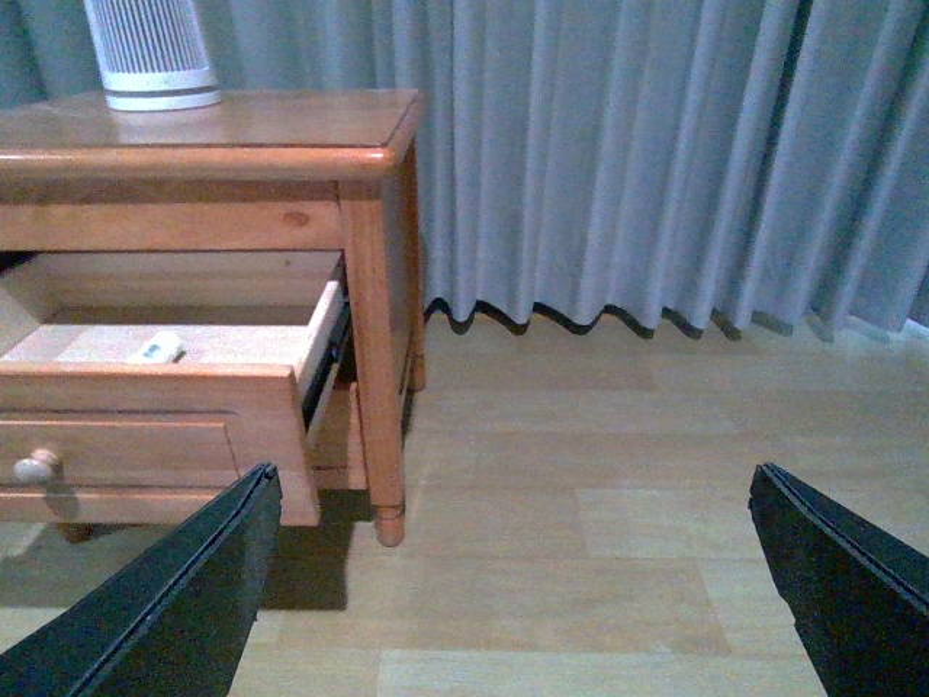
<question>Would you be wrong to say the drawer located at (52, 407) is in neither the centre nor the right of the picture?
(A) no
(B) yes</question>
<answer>(A) no</answer>
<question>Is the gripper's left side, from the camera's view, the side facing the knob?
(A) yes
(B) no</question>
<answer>(A) yes</answer>
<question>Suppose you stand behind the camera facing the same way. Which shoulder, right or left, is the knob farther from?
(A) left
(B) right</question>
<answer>(B) right</answer>
